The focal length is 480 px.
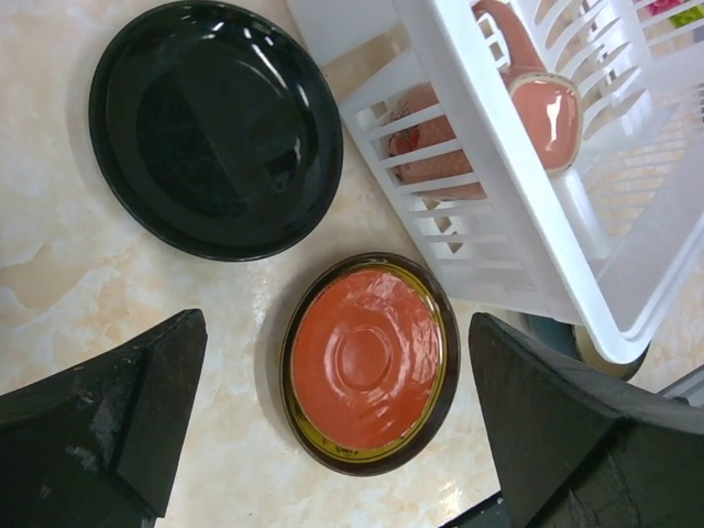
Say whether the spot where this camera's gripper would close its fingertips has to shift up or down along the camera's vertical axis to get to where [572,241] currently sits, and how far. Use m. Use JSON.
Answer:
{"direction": "up", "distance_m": 0.030}

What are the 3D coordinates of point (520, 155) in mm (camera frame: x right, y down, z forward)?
(74, -48, 213)

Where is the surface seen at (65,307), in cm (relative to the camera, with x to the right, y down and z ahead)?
(-14.9, 2.3, 23.9)

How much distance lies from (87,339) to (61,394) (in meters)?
0.188

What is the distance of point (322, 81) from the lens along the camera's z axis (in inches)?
11.91

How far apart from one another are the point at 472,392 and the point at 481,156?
0.771 feet

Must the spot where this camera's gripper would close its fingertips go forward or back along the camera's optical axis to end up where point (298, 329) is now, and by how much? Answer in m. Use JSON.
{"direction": "forward", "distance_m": 0.140}

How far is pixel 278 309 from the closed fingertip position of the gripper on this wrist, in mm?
162

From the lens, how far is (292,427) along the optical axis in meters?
0.289

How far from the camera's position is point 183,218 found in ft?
0.859

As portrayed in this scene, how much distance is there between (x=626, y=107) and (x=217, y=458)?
455mm

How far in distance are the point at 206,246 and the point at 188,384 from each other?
0.143 meters

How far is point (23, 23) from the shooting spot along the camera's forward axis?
9.12 inches

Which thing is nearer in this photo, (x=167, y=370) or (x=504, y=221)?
(x=167, y=370)

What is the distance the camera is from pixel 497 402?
12.3 cm

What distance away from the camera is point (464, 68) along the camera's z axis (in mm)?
198

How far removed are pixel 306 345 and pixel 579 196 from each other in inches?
7.68

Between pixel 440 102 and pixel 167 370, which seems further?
pixel 440 102

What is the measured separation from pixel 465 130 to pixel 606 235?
0.159 meters

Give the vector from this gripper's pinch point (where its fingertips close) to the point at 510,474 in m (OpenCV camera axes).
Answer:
(0.044, 0.031, -0.034)

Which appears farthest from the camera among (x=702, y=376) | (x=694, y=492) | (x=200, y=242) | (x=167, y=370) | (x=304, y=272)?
(x=702, y=376)

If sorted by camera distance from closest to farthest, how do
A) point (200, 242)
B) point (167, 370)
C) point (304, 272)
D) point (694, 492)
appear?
point (694, 492), point (167, 370), point (200, 242), point (304, 272)

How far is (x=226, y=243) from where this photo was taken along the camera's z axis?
0.897 ft

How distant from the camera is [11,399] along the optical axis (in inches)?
3.06

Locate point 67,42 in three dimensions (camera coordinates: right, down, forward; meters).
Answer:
(-0.150, -0.117, 0.242)

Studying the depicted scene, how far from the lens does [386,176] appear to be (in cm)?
31.6

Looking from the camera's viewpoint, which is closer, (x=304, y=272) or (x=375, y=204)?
(x=304, y=272)
